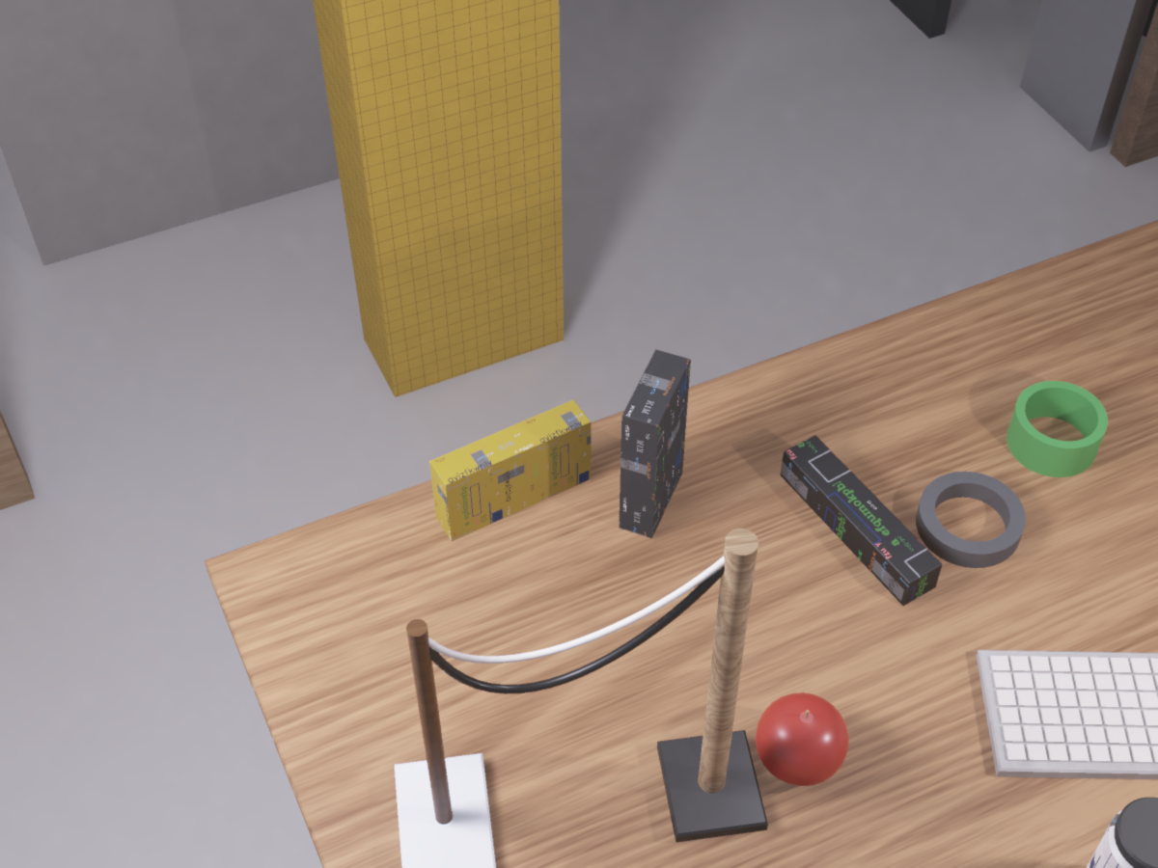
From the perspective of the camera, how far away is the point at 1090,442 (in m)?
1.640

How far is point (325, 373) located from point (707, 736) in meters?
1.856

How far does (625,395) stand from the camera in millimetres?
3022

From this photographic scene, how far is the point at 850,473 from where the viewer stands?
1623mm

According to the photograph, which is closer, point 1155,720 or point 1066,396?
point 1155,720

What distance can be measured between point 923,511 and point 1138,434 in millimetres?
284

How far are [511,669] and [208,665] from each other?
125.1 cm

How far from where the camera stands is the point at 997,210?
3368 mm

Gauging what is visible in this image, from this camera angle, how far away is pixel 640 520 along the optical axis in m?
1.603

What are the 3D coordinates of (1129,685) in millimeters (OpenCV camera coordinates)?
(518, 237, 1484)

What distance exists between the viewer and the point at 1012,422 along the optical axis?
168.0 centimetres

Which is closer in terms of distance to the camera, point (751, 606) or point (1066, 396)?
point (751, 606)

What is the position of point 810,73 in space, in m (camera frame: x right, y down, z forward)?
(0.540, -0.842, 3.683)

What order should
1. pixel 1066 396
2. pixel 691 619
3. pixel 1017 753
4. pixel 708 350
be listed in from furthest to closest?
pixel 708 350 → pixel 1066 396 → pixel 691 619 → pixel 1017 753

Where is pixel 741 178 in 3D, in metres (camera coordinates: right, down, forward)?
(0.354, -0.556, 3.438)

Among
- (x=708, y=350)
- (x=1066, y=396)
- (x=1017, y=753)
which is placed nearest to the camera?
(x=1017, y=753)

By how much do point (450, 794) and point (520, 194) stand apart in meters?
1.561

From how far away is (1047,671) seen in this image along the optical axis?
4.908ft

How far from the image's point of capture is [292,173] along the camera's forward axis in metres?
3.372

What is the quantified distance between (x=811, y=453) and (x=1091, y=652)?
1.112ft

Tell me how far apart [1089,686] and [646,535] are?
17.85 inches

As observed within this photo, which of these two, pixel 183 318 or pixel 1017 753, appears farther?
pixel 183 318

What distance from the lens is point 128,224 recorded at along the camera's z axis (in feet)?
10.758
